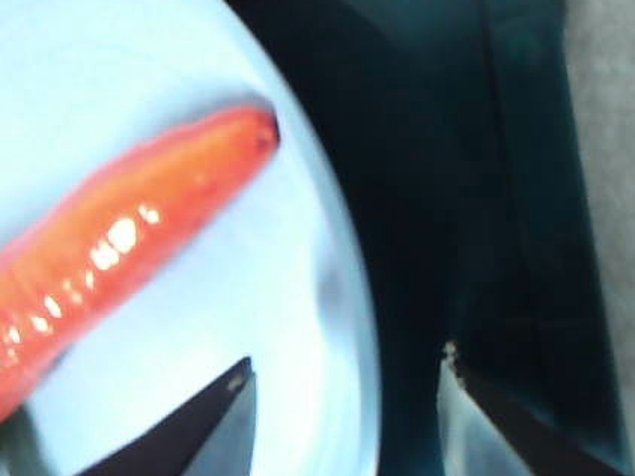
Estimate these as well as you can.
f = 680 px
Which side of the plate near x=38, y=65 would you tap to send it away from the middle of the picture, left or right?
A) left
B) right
B) right
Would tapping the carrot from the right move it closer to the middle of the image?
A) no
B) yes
A) no
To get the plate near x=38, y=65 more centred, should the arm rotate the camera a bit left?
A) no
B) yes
B) yes
